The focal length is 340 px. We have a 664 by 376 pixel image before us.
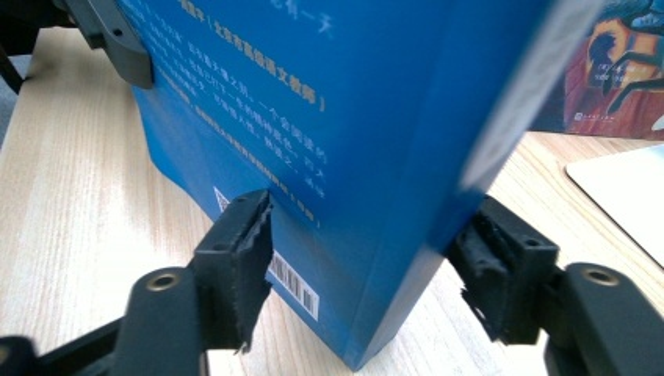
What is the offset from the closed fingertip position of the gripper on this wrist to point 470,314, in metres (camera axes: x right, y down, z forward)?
(0.059, 0.055, 0.054)

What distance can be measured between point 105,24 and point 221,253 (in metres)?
0.14

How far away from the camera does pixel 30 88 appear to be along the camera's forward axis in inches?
10.07

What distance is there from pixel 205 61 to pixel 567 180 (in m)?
0.24

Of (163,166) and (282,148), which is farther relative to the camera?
(163,166)

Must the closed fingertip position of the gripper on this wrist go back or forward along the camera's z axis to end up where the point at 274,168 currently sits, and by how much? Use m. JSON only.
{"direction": "back", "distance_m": 0.025}

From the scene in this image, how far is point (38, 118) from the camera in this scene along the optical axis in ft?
0.77

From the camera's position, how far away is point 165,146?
189 mm

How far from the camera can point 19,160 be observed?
0.21m

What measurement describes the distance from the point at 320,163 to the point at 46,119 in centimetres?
25.8

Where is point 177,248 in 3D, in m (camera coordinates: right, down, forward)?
(-0.080, 0.032, 0.177)

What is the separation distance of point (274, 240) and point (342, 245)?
4.6 centimetres

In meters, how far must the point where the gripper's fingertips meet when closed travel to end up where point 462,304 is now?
0.10

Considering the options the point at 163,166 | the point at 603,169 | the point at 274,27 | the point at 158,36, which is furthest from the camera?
the point at 603,169

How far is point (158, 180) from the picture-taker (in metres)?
0.21

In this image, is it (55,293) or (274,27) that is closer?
(274,27)

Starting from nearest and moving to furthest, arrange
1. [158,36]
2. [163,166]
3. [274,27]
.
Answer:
[274,27] < [158,36] < [163,166]

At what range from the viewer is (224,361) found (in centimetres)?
14.4

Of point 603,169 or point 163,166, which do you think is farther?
point 603,169

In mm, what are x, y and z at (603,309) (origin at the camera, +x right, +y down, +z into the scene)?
(45, 20, 56)

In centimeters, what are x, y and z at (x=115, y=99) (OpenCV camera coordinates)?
(-16.2, -6.6, 25.4)

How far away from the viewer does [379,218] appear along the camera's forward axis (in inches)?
2.57

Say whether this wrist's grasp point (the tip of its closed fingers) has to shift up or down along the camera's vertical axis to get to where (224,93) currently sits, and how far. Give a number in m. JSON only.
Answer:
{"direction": "up", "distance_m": 0.031}

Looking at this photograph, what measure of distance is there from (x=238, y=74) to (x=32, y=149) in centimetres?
21.7

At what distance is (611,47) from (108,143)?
1.135 ft

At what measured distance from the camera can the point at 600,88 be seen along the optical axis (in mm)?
249

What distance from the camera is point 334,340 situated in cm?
14.0
